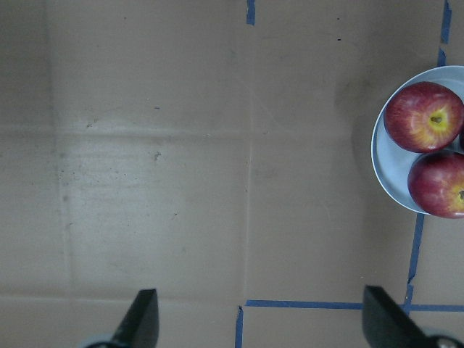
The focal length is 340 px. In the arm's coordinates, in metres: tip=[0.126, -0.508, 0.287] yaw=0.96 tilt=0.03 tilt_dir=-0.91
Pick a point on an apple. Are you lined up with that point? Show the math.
Apple: at (424, 114)
Going straight down, the gripper lands at: (246, 190)
Gap right in the image ≈ 0.189 m
Gap up in the image ≈ 0.092 m
Image right, in the arm's axes = (cos(yaw), sin(yaw)) = (cos(0.96), sin(0.96)) = (0.574, 0.819)
Image up, in the arm's axes = (-sin(yaw), cos(yaw)) = (-0.819, 0.574)
Move = gap right × image right + gap up × image up = 0.189 × (0.574, 0.819) + 0.092 × (-0.819, 0.574) = (0.033, 0.208) m
Goal = tip + move = (0.126, -0.508) + (0.033, 0.208) = (0.159, -0.300) m
Distance to move = √(0.033² + 0.208²) = 0.211 m
Lined up (within 0.02 m)? 0.211 ≥ 0.02, so no
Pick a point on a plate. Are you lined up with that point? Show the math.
Plate: at (392, 162)
Going straight down, the gripper lands at: (246, 190)
Gap right in the image ≈ 0.187 m
Gap up in the image ≈ 0.035 m
Image right, in the arm's axes = (cos(yaw), sin(yaw)) = (cos(0.96), sin(0.96)) = (0.574, 0.819)
Image up, in the arm's axes = (-sin(yaw), cos(yaw)) = (-0.819, 0.574)
Move = gap right × image right + gap up × image up = 0.187 × (0.574, 0.819) + 0.035 × (-0.819, 0.574) = (0.079, 0.173) m
Goal = tip + move = (0.126, -0.508) + (0.079, 0.173) = (0.205, -0.335) m
Distance to move = √(0.079² + 0.173²) = 0.190 m
Lined up (within 0.02 m)? 0.190 ≥ 0.02, so no
